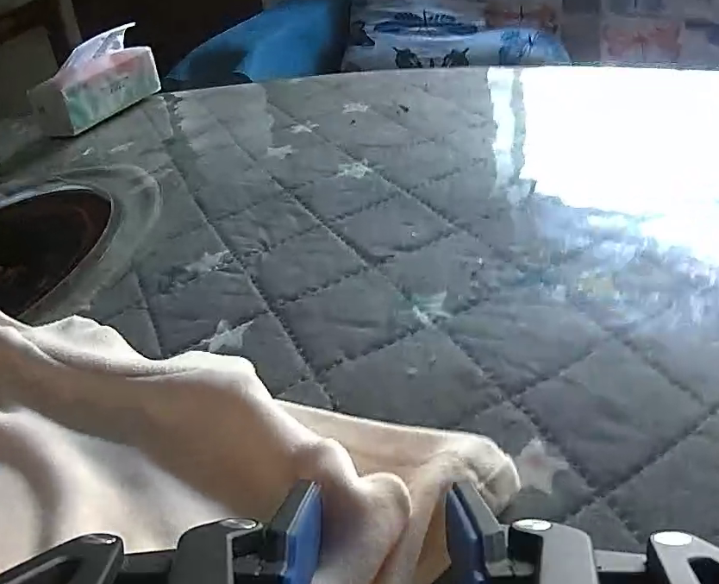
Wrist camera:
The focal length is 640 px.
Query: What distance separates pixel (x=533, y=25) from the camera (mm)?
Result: 1625 mm.
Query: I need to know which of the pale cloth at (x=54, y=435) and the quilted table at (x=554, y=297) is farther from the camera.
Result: The quilted table.
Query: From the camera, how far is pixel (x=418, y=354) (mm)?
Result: 252 mm.
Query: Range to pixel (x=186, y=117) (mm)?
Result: 577 mm.
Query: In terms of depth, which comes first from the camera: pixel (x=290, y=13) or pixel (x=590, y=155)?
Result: Pixel (x=590, y=155).
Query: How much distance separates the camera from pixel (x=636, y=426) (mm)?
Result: 203 mm.
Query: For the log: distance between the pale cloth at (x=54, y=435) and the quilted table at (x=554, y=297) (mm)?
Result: 207 mm.
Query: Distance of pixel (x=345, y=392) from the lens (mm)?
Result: 240 mm.
